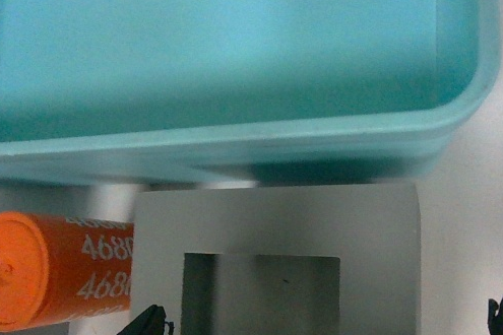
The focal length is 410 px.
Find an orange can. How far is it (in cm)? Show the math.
Position in the image: (39, 269)
Edge pixels: (44, 324), (50, 216)
Size in the image = √((50 − 44)² + (324 − 216)²) = 108 px
True size ≈ 4.2 cm
Depth = focal length × true size / size in the image = 410 × 4.2 / 108 = 15.9 cm
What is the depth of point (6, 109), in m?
0.271
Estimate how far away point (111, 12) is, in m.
0.253
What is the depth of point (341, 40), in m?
0.199
